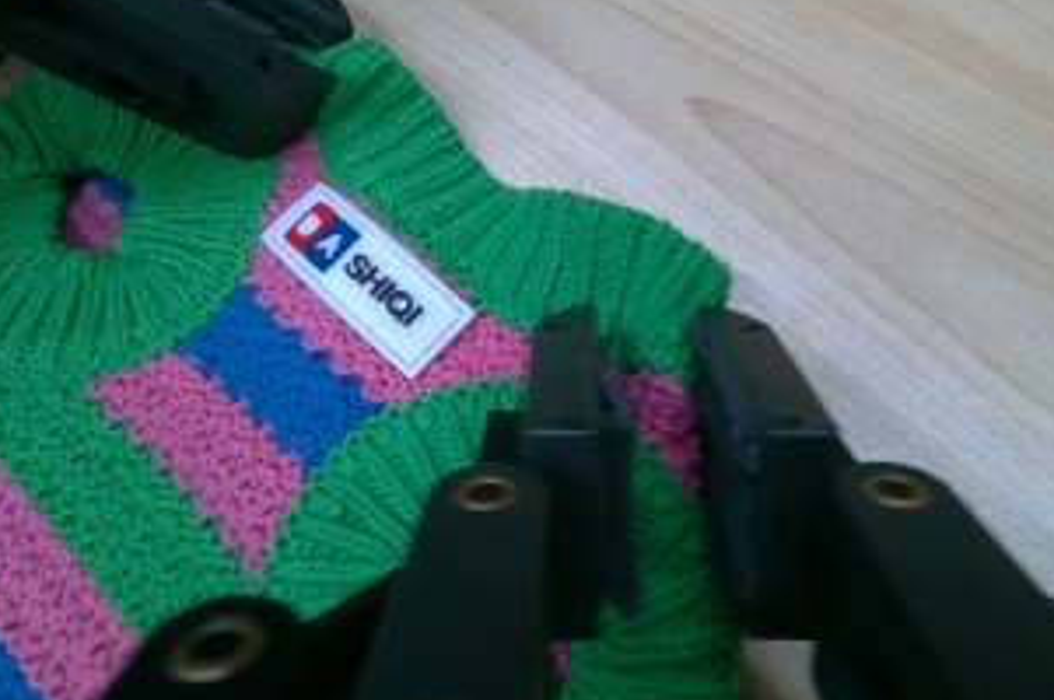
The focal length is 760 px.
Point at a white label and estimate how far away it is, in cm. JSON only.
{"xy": [358, 271], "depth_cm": 10.6}
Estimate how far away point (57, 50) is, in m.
0.113
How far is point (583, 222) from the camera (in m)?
0.107
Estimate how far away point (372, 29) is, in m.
0.154
